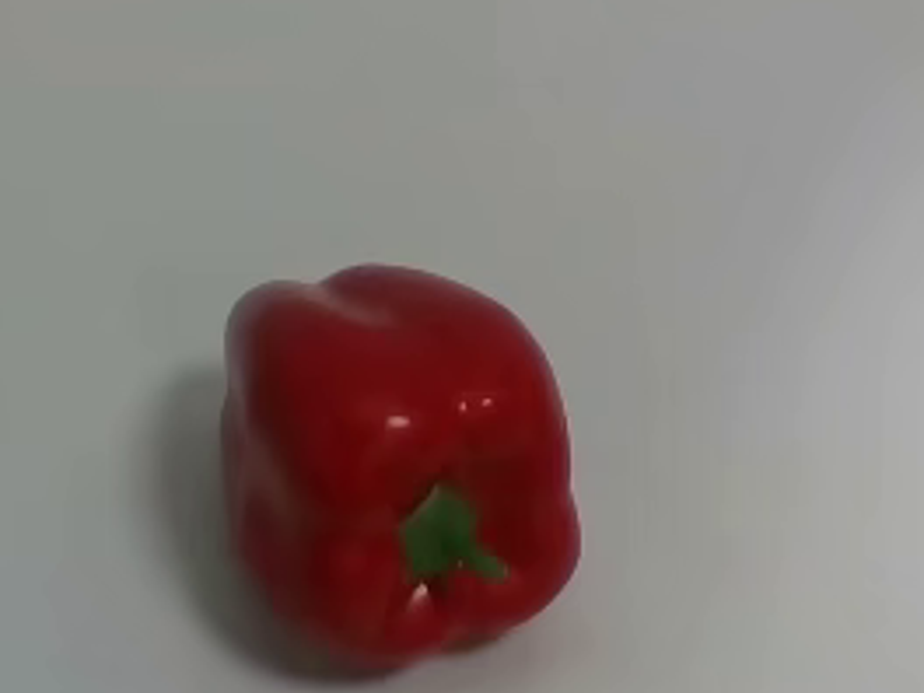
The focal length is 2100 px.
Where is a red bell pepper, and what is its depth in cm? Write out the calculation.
Position in the image: (404, 512)
Edge pixels: (373, 264), (422, 660)
Size in pixels = √((422 - 373)² + (660 - 264)²) = 399 px
Actual size ≈ 9.1 cm
Distance from the camera = focal length · actual size / size in pixels = 2100 · 9.1 / 399 = 47.9 cm
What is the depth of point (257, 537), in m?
0.45
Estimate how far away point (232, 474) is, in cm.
46.5
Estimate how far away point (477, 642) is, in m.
0.47
